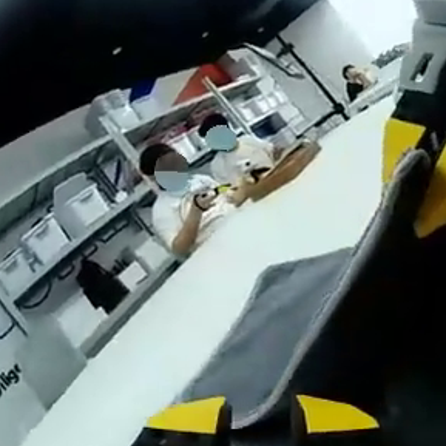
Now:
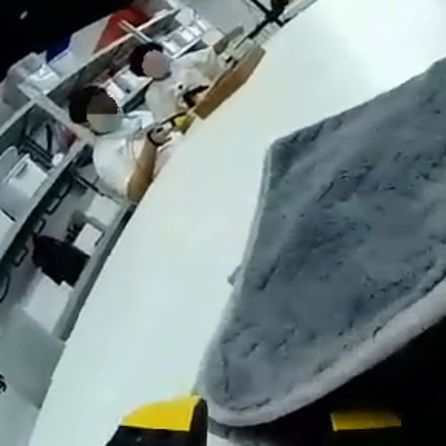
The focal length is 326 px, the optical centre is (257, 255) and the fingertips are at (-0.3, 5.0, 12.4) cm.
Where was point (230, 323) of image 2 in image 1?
[204, 372]
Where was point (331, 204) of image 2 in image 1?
[280, 315]
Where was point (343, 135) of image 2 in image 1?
[305, 275]
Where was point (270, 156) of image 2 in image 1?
[262, 276]
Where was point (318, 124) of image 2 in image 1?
[298, 261]
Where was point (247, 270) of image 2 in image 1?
[221, 346]
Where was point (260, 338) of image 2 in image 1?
[224, 379]
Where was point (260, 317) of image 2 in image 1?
[225, 369]
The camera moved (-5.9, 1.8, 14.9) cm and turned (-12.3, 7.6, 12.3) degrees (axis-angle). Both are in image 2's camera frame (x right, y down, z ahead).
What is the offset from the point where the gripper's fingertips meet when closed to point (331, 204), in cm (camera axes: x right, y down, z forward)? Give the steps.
In image 1: (280, 315)
Lens distortion: small
Corrected for the turn = (280, 315) rotated by (12.3, -7.6, -12.3) degrees = (241, 243)
Parallax in x = 241 − 331 = -90 px
Pixels from centre = 241 − 257 = -16 px
Depth = (focal length × move right − pixels from centre × move ahead) / parallax = (326 × (-5.9) − (-16) × 14.9) / (-90) = (-1923.4 − (-238.4)) / (-90) = -1685 / (-90) = 18.7 cm
Right of the camera = (x − centre x) × depth / focal length = (331 − 257) × 18.7 / 326 = 4.2 cm
Down from the camera = (y − centre y) × depth / focal length = (204 − 255) × 18.7 / 326 = -2.9 cm
Offset = (right, down, depth) − fingertips = (4.2, -2.9, 18.7) − (-0.3, 5.0, 12.4) = (4.5, -7.9, 6.3) cm
Is that point where the fingertips would close? no
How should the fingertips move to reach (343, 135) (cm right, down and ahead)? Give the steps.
In image 1: (305, 275)
Lens distortion: noticeable, but triangulation still works here
Corrected for the turn = (305, 275) rotated by (12.3, -7.6, -12.3) degrees = (258, 199)
Parallax in x = 258 − 343 = -85 px
Pixels from centre = 258 − 257 = 1 px
Depth = (focal length × move right − pixels from centre × move ahead) / parallax = (326 × (-5.9) − 1 × 14.9) / (-85) = (-1923.4 − 14.9) / (-85) = -1938.3 / (-85) = 22.8 cm
Right of the camera ≈ 6.4 cm
Down from the camera ≈ -9.0 cm
Offset = (right, down, depth) − fingertips = (6.4, -9.0, 22.8) − (-0.3, 5.0, 12.4) = (6.7, -14.0, 10.4) cm
Is that point where the fingertips would close? no
